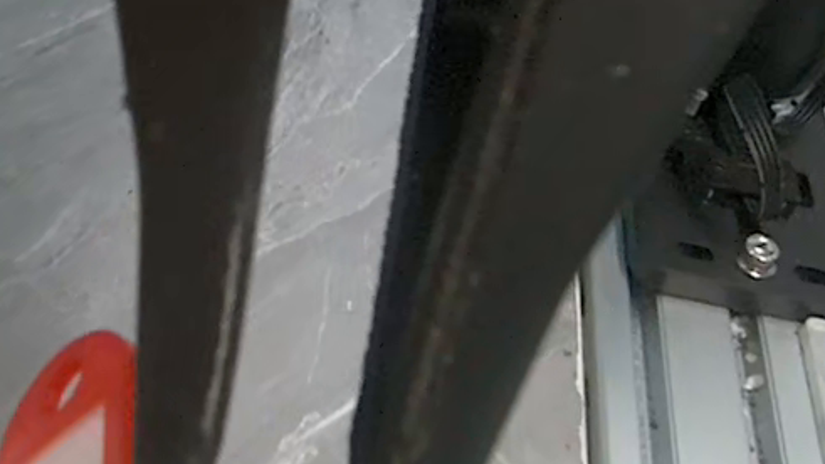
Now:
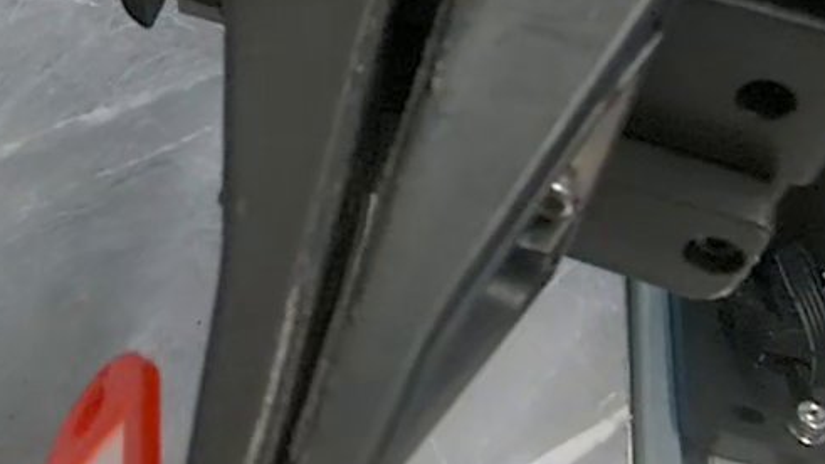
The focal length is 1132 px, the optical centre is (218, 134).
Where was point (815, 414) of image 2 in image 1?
[764, 247]
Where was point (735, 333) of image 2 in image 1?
[682, 171]
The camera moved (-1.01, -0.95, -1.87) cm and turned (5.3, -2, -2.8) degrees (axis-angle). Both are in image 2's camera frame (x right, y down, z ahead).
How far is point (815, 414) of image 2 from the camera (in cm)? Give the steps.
In image 1: (764, 247)
Lens distortion: small, but non-square pixels can throw off triangulation
Estimated depth ≈ 35.0 cm
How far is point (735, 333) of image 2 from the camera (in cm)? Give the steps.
In image 1: (682, 171)
Lens distortion: small, but non-square pixels can throw off triangulation
Estimated depth ≈ 37.5 cm
